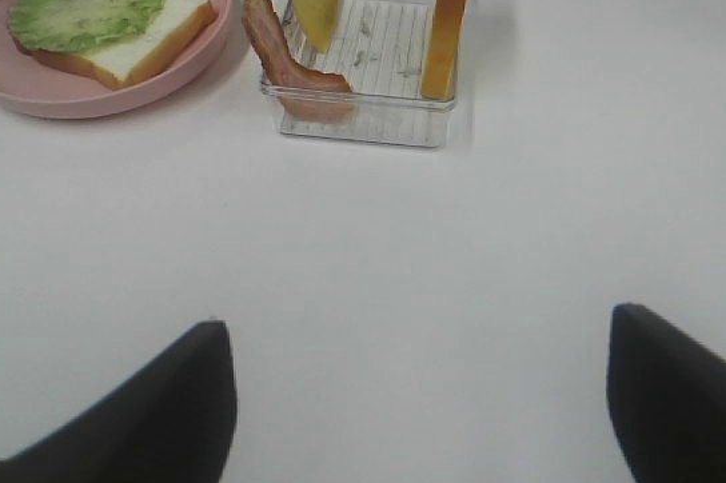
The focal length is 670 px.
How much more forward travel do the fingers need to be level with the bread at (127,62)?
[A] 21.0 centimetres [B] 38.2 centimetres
[B]
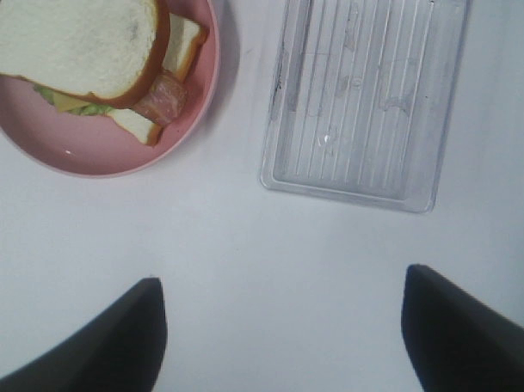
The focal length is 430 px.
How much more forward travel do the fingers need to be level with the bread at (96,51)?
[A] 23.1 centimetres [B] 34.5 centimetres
[A]
